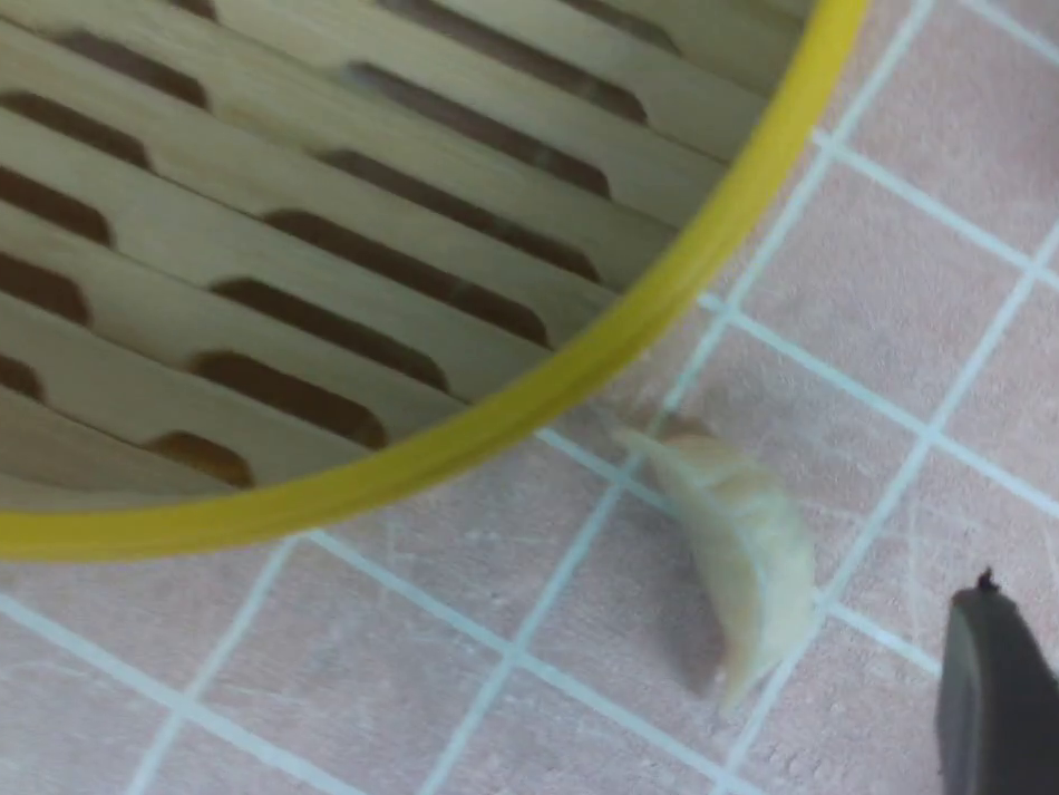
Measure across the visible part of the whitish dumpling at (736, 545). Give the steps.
Real size ~ 4.9 cm
Edge pixels: (694, 436), (780, 661)
Size in pixels = sqrt((780 - 694)**2 + (661 - 436)**2) = 241 px
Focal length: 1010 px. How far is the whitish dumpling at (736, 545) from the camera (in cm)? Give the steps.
Distance from the camera = focal length * real size / size in pixels = 1010 * 4.9 / 241 = 20.5 cm
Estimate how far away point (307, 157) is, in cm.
17.5
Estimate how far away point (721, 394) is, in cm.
20.3
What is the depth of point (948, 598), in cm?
20.6
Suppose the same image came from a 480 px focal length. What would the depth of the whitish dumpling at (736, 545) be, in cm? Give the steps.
Distance from the camera = focal length * real size / size in pixels = 480 * 4.9 / 241 = 9.8 cm
